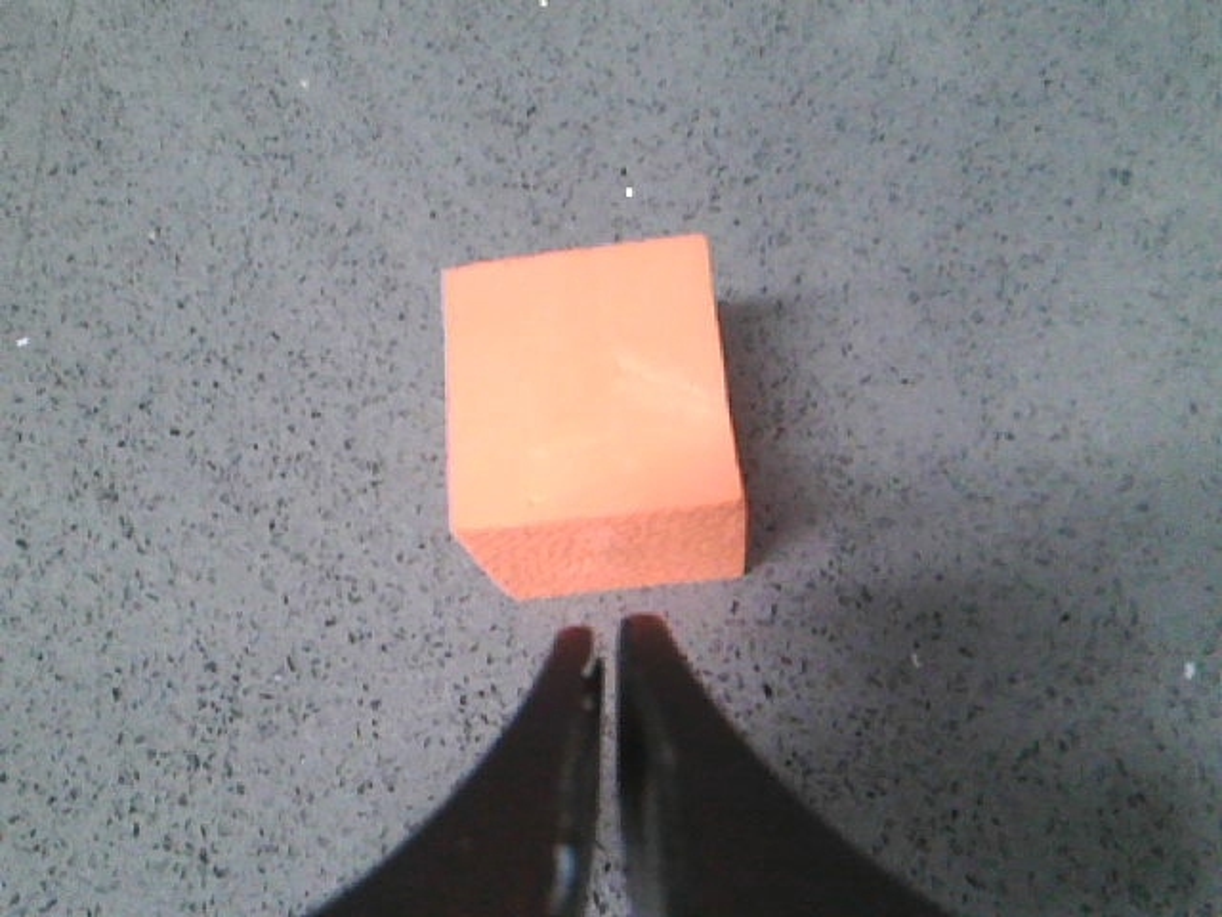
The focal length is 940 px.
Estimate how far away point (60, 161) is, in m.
0.319
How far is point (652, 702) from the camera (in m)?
0.092
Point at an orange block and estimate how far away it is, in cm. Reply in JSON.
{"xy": [596, 478], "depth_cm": 18.6}
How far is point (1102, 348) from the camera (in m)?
0.249
